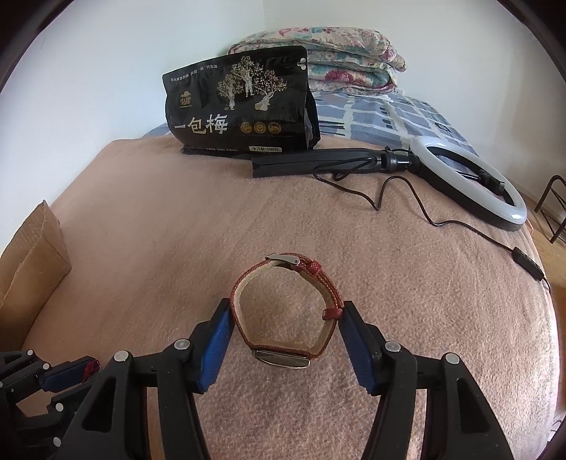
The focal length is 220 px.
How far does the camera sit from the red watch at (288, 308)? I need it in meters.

It's roughly 0.146 m from the lens.

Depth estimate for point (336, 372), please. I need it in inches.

The camera is 4.5 in from point (336, 372).

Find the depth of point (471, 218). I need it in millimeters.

I'd estimate 199 mm.

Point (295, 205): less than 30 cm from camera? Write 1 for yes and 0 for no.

1

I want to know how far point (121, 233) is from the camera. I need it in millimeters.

I'd say 204 mm.

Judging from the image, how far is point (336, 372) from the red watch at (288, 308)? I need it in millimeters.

They're about 55 mm apart.

